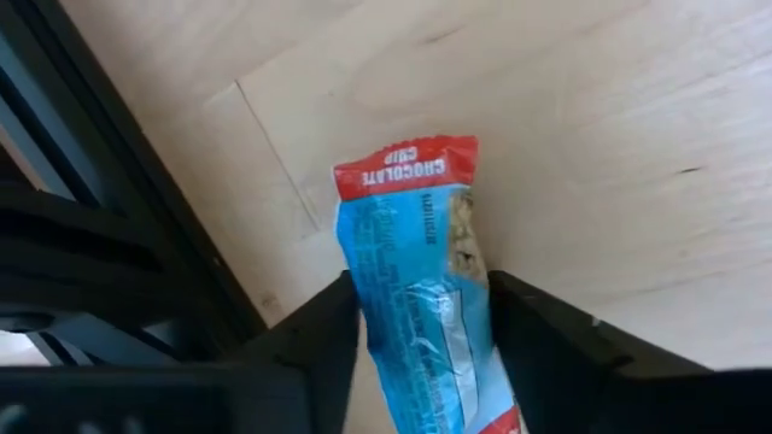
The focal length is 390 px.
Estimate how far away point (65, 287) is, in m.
0.09
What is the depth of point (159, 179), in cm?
11.5
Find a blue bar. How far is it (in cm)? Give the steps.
Pixel: (415, 283)
Endpoints: (359, 302), (488, 282)
Apparent size = √((488 - 359)² + (302 - 282)²) = 131 px
True size ≈ 3.0 cm
Distance = focal length × true size / apparent size = 390 × 3.0 / 131 = 8.9 cm
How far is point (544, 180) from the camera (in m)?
0.10
